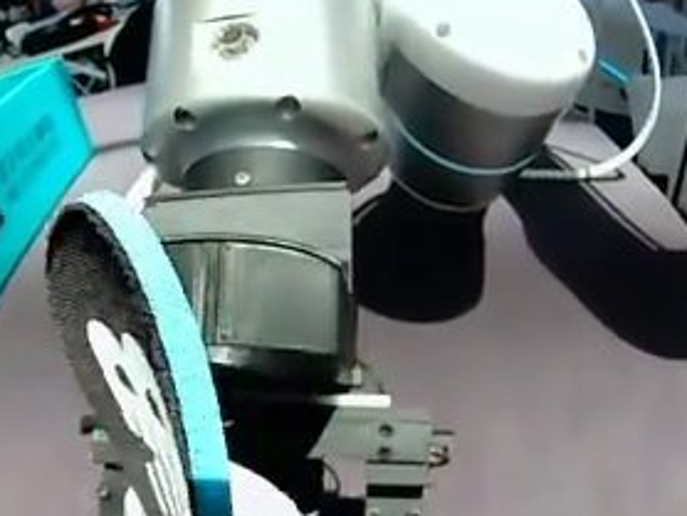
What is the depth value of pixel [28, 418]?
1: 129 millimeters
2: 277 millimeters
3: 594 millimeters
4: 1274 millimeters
2
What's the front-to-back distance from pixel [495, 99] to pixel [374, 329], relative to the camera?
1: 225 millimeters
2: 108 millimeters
2
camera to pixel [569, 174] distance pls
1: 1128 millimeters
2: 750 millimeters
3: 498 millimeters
3
